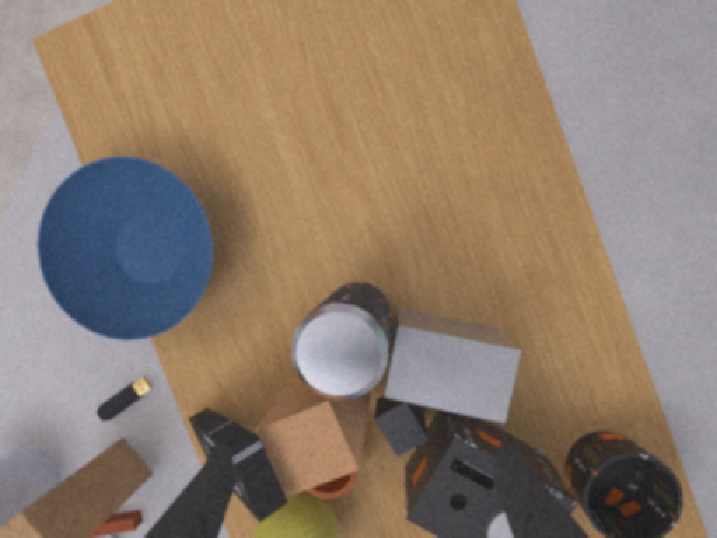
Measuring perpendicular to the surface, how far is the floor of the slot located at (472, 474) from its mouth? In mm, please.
11 mm

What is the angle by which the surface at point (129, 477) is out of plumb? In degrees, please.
0 degrees

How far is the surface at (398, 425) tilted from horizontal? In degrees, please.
0 degrees

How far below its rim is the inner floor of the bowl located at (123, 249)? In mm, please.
37 mm

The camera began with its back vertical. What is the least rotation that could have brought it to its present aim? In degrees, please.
84 degrees

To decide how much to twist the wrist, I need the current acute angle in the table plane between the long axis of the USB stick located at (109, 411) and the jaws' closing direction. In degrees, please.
35 degrees

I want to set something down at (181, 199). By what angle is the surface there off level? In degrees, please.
44 degrees

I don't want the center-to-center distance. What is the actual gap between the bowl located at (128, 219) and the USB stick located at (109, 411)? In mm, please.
54 mm

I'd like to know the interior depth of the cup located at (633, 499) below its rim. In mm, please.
40 mm

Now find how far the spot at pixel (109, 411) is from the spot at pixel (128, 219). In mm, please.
166 mm

